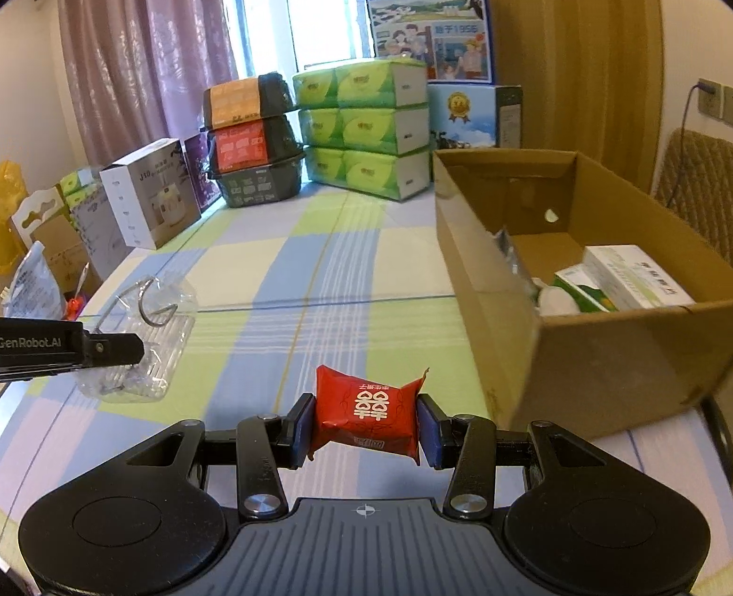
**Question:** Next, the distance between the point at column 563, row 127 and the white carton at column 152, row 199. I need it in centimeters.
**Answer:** 87.7 cm

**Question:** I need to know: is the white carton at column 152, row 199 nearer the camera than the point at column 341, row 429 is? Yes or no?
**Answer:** no

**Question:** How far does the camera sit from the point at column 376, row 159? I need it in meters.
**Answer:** 0.582 m

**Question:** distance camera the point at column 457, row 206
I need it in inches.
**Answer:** 11.8 in

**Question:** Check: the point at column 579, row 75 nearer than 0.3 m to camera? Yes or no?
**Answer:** no

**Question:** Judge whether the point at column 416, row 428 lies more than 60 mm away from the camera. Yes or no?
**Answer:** yes

